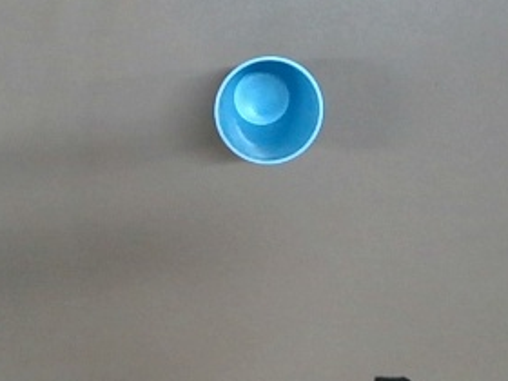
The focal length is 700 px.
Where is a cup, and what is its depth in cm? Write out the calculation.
Pixel: (267, 111)
Edges: (214, 110), (322, 110)
Span in pixels = 322 - 214 = 108 px
Real span ≈ 8.9 cm
Depth = focal length × real span / span in pixels = 700 × 8.9 / 108 = 57.7 cm
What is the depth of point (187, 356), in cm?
65.0
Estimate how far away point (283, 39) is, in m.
0.603
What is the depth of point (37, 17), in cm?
60.5
